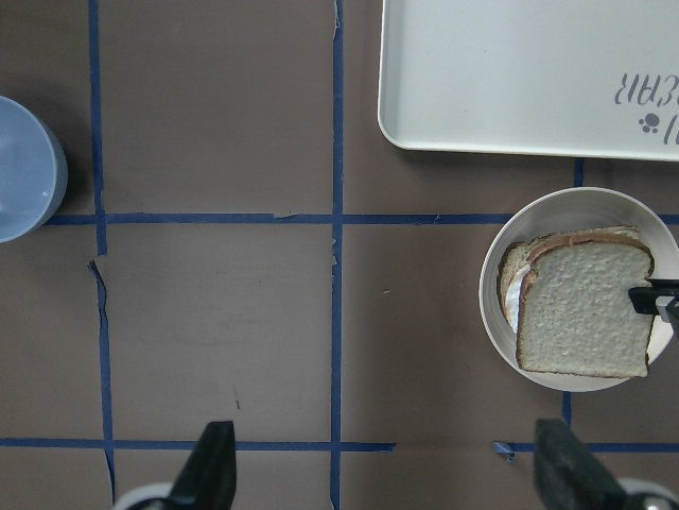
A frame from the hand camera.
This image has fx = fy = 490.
how far the bread located at column 578, row 324 from gripper fingers
Tell me briefly.
Answer: Close to 0.344 m.
